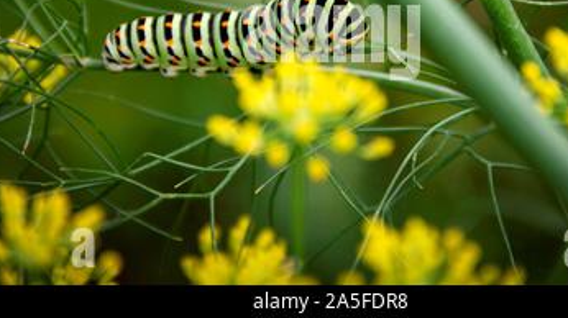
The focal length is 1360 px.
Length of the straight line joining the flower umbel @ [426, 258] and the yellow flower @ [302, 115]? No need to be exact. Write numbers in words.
three centimetres
